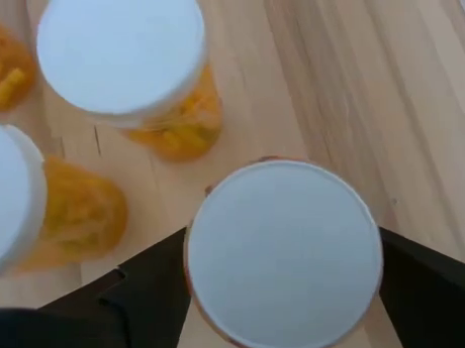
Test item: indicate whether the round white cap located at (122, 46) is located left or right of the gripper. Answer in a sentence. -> The round white cap located at (122, 46) lies to the gripper's left.
